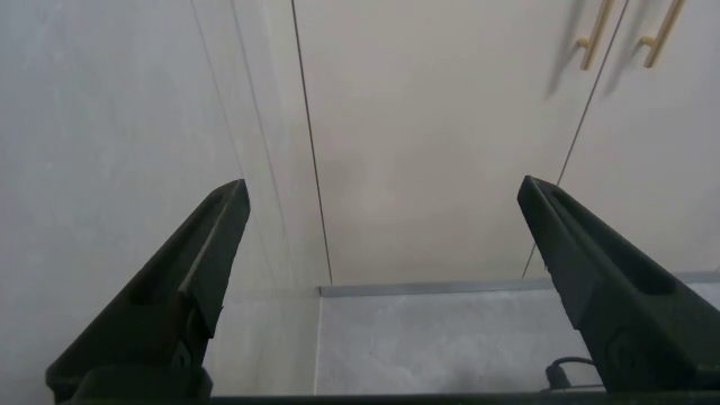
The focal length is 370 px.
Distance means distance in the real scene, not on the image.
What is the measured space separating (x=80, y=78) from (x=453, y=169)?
50.6 cm

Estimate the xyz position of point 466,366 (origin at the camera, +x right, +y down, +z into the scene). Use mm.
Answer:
(211, 320, 734)

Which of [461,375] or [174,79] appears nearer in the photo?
[174,79]

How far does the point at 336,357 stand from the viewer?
746 millimetres

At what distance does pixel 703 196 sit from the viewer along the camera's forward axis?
64.3cm

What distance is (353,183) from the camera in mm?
590

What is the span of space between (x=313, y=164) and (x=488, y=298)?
54.3 cm

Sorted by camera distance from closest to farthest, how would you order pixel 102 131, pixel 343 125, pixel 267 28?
pixel 102 131 → pixel 267 28 → pixel 343 125

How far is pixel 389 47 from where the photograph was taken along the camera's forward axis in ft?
1.486

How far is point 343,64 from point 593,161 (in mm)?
423

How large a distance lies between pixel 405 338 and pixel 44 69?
75.2 cm

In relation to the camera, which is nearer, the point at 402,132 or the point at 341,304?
the point at 402,132

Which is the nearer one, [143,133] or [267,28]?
[143,133]

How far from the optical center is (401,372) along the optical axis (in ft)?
2.376

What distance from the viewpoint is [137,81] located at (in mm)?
184

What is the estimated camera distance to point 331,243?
67.8 centimetres

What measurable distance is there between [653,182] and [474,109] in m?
0.362

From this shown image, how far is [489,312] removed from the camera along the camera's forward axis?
0.823 metres

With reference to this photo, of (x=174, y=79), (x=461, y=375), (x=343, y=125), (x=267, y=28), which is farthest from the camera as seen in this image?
(x=461, y=375)

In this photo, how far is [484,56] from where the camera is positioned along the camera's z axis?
46.8cm

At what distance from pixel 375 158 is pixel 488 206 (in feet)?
0.744

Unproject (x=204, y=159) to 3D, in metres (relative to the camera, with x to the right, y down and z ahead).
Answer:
(-0.110, -0.033, 0.256)

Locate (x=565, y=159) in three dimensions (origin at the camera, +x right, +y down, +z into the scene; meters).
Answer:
(0.323, -0.075, 0.580)
